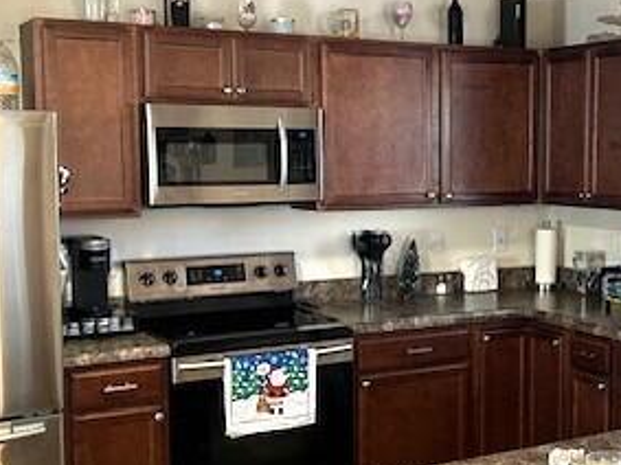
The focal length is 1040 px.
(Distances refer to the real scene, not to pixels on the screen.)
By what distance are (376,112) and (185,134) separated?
904 mm

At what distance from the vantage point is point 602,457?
2.05m

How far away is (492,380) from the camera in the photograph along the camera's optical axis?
461cm

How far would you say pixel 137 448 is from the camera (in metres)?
3.95

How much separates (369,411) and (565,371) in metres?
0.88

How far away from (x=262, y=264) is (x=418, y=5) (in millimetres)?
1488

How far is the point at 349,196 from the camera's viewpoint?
15.2ft

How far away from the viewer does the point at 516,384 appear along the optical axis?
4.65 metres

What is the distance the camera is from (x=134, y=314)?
445 cm

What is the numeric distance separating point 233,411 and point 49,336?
770 mm

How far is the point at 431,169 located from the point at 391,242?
0.44 meters

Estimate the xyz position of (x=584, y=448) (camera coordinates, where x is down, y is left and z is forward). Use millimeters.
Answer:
(542, -686, 2542)

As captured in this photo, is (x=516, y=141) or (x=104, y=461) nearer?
(x=104, y=461)

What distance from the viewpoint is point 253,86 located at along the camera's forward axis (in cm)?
439

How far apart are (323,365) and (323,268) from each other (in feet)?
2.64

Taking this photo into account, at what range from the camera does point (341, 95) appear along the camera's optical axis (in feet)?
15.0

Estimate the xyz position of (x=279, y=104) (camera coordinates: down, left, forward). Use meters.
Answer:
(-0.54, 0.12, 4.44)

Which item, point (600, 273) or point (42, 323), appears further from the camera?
point (600, 273)

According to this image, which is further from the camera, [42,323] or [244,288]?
[244,288]

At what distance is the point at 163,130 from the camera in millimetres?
4206

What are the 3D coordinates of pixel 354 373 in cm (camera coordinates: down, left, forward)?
(58, -18, 430)
